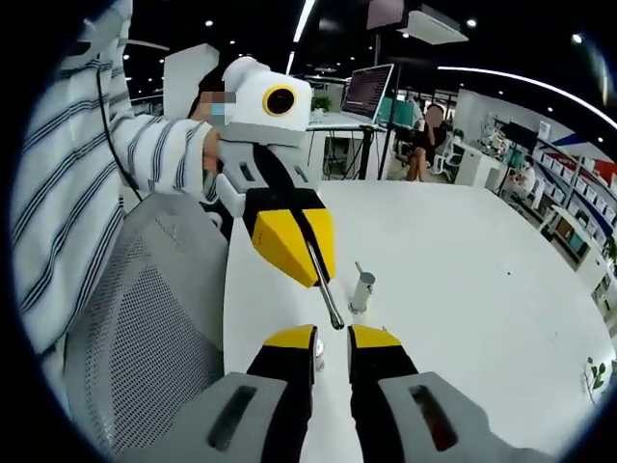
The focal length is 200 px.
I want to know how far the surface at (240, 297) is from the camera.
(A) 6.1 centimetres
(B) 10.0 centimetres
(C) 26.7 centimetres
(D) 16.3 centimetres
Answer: C
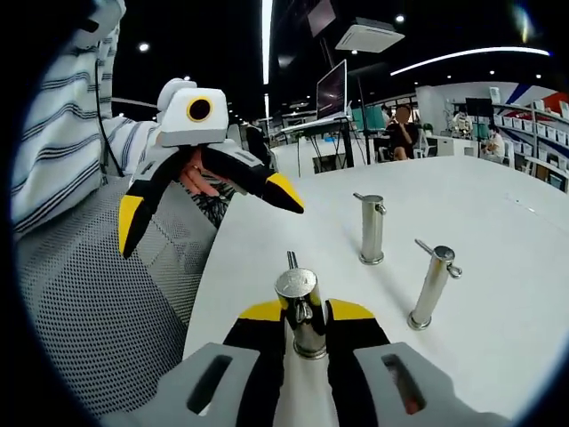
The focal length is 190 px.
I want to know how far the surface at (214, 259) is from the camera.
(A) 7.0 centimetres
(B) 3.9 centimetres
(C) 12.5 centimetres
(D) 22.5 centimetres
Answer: D
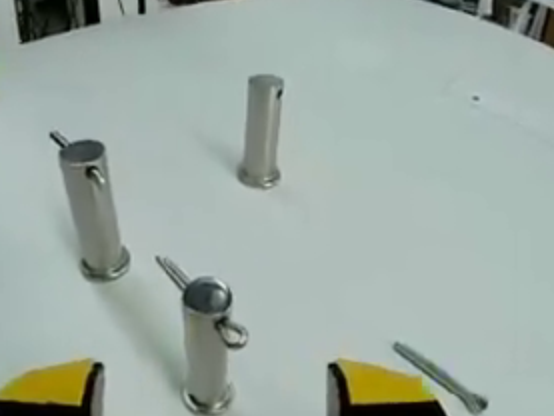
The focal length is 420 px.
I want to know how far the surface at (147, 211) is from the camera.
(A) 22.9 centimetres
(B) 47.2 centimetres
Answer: A
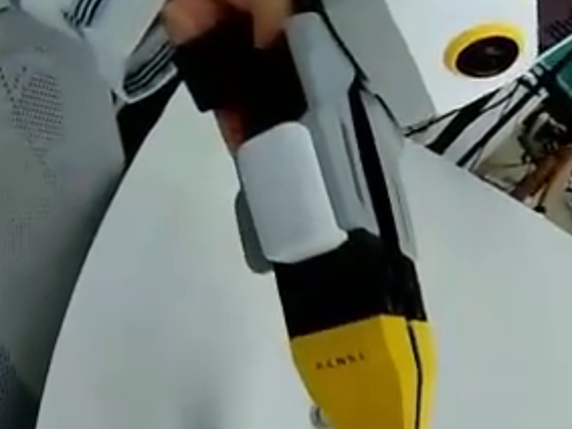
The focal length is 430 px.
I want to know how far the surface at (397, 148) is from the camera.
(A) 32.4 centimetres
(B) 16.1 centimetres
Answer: B
